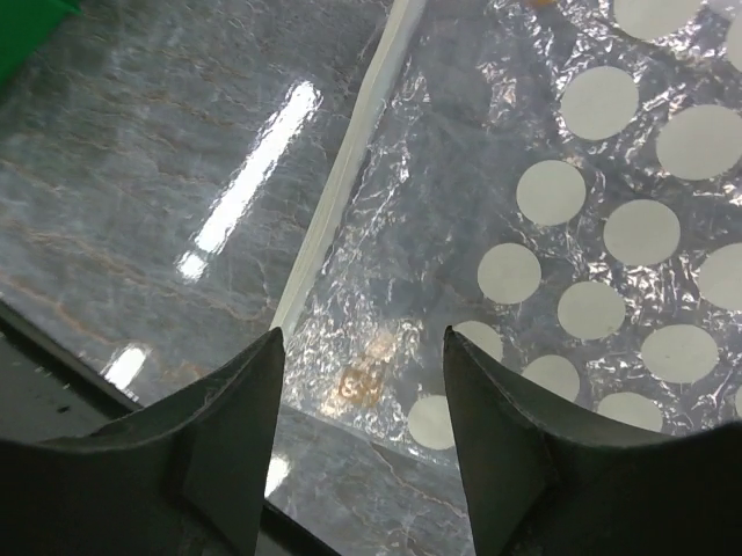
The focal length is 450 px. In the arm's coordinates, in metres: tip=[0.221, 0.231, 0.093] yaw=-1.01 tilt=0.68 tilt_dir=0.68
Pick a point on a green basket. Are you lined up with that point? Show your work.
Green basket: pixel (27, 20)
Where the gripper would land if lowered straight down: (380, 289)
Offset right in the image ≈ -0.154 m
Offset up in the image ≈ 0.125 m
Image right, in the arm's axes = (cos(yaw), sin(yaw)) = (cos(-1.01), sin(-1.01)) = (0.532, -0.847)
Image up, in the arm's axes = (-sin(yaw), cos(yaw)) = (0.847, 0.532)
Move = offset right * image right + offset up * image up = -0.154 * (0.532, -0.847) + 0.125 * (0.847, 0.532) = (0.024, 0.197) m
New position = tip + move = (0.221, 0.231) + (0.024, 0.197) = (0.245, 0.428) m
Distance to move = sqrt(0.024^2 + 0.197^2) = 0.198 m
Lined up (within 0.02 m)? 0.198 >= 0.02, so no
